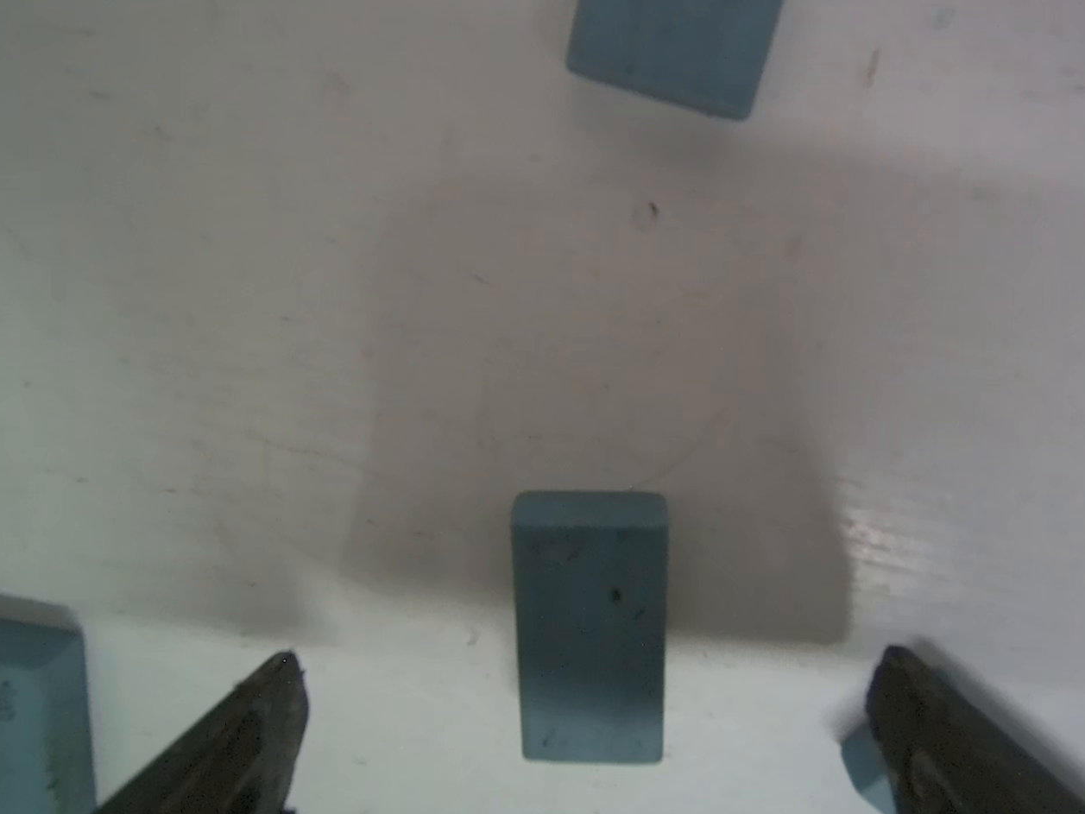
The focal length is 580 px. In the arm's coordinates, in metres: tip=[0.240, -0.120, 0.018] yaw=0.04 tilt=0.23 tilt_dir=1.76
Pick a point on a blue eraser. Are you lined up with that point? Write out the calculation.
Blue eraser: at (589, 630)
Going straight down, the gripper lands at: (592, 674)
Offset right in the picture ≈ -0.001 m
Offset up in the picture ≈ 0.008 m
Picture right, in the arm's axes = (cos(yaw), sin(yaw)) = (cos(0.04), sin(0.04)) = (0.999, 0.040)
Picture up, in the arm's axes = (-sin(yaw), cos(yaw)) = (-0.040, 0.999)
Move = offset right × picture right + offset up × picture up = -0.001 × (0.999, 0.040) + 0.008 × (-0.040, 0.999) = (-0.001, 0.008) m
Target = tip + move = (0.240, -0.120) + (-0.001, 0.008) = (0.239, -0.112) m
Length of the move = √((-0.001)² + 0.008²) = 0.008 m
Lined up (within 0.02 m)? 0.008 < 0.02, so yes
